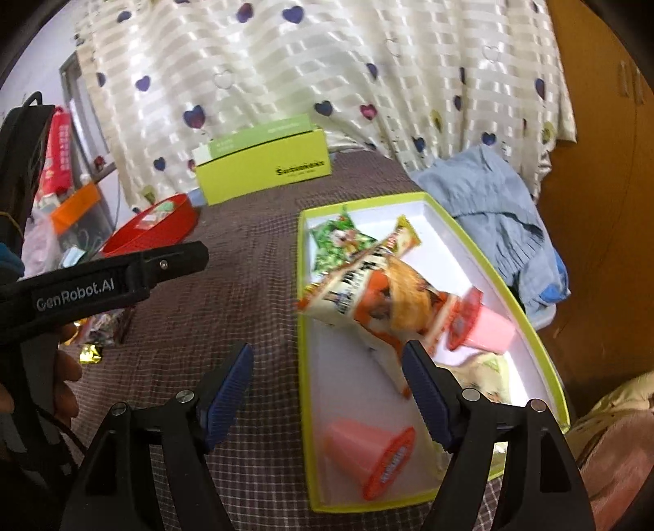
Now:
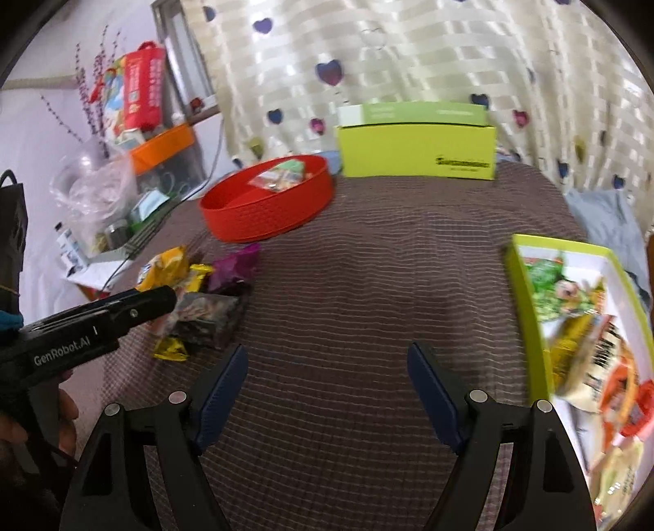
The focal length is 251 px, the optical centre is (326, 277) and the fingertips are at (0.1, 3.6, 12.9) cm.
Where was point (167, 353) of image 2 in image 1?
[88, 359]
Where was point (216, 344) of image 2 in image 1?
[113, 342]
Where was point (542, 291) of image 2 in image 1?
[323, 246]
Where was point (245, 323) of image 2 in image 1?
[132, 325]
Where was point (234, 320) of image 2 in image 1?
[123, 323]
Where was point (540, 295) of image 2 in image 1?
[322, 250]
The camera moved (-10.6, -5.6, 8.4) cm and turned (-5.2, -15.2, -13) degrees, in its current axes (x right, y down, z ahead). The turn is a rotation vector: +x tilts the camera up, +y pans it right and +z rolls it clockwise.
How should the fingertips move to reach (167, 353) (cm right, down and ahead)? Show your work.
In image 1: (88, 359)
Lens distortion: large, but it mostly cancels out here
With the camera's turn undone = (88, 359) rotated by (5.2, 15.2, 13) degrees = (186, 284)
Shift in y = 284 - 353 = -69 px
Pixels from centre = 284 - 277 = 7 px
Depth = (focal length × move down - pixels from centre × move ahead) / shift = (251 × (-5.6) - 7 × 8.4) / (-69) = (-1405.6 - 58.8) / (-69) = -1464.4 / (-69) = 21.2 cm
Right of the camera ≈ -16.3 cm
Down from the camera ≈ 7.9 cm
From the fingertips = (right, down, depth) - fingertips = (-16.3, 7.9, 21.2) - (0.1, 3.6, 12.9) = (-16.4, 4.3, 8.3) cm
If I closed now, would that point be between the fingertips? no
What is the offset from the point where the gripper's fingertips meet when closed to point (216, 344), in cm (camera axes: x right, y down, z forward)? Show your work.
In image 1: (113, 342)
Lens distortion: large, but it mostly cancels out here
With the camera's turn undone = (113, 342) rotated by (5.2, 15.2, 13) degrees = (205, 276)
Shift in y = 276 - 344 = -68 px
Pixels from centre = 276 - 277 = -1 px
Depth = (focal length × move down - pixels from centre × move ahead) / shift = (251 × (-5.6) - (-1) × 8.4) / (-68) = (-1405.6 - (-8.4)) / (-68) = -1397.2 / (-68) = 20.5 cm
Right of the camera ≈ -10.0 cm
Down from the camera ≈ 6.0 cm
From the fingertips = (right, down, depth) - fingertips = (-10.0, 6.0, 20.5) - (0.1, 3.6, 12.9) = (-10.1, 2.4, 7.6) cm
If I closed now, would that point be between the fingertips? no
